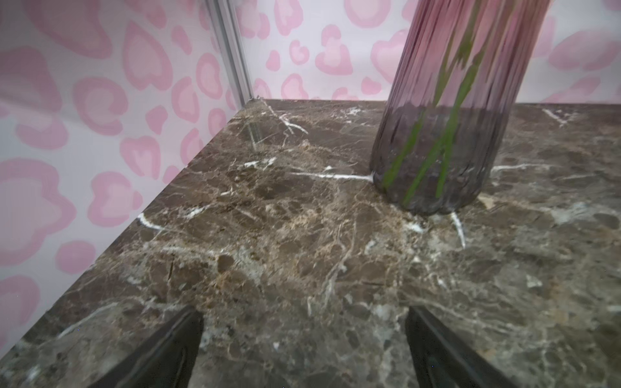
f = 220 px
(1) Is the purple vase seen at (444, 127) left or right of the gripper, and by how much, in cm?
Solution: right by 10.1
(2) What's the distance to the purple vase from the camera position, in cm? Digits only.
Solution: 15.4
(3) vertical offset, wrist-cam image, gripper line to the purple vase
(Unit: cm)
Solution: up by 5.8
